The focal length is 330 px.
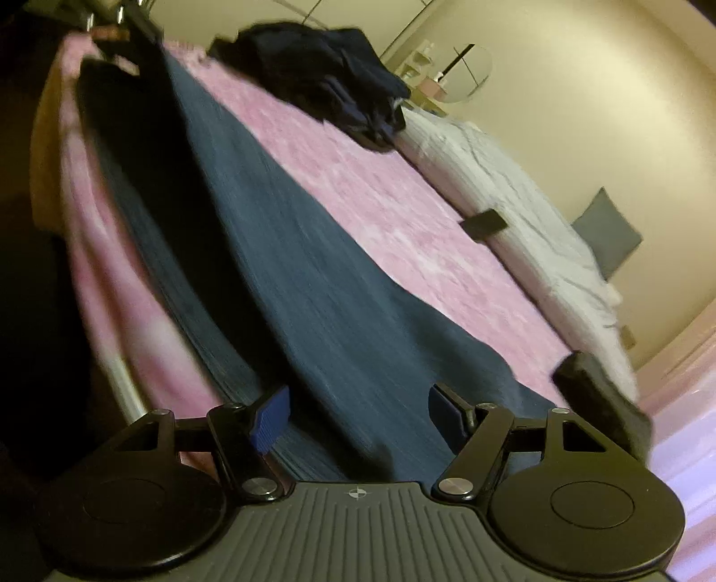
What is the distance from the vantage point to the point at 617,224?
3.970ft

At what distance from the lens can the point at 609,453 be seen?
2.28 inches

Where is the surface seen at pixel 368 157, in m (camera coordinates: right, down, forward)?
(0.009, -0.337, 0.685)

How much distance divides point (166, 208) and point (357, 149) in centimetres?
58.5

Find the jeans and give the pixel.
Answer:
[313, 291]

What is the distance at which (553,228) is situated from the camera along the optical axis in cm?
114.9

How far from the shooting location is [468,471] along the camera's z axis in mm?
61

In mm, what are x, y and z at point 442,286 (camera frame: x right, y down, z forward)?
(114, -34, 473)

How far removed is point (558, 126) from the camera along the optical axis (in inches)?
53.04

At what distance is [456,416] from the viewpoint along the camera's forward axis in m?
0.10

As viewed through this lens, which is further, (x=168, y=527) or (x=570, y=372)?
(x=570, y=372)

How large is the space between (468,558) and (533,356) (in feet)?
2.00

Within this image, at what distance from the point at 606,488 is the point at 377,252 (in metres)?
0.37

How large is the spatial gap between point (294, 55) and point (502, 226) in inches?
27.67

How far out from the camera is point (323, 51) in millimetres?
583

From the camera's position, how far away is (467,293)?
0.53 meters

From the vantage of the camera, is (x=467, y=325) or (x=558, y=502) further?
(x=467, y=325)

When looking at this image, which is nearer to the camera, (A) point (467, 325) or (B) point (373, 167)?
(A) point (467, 325)
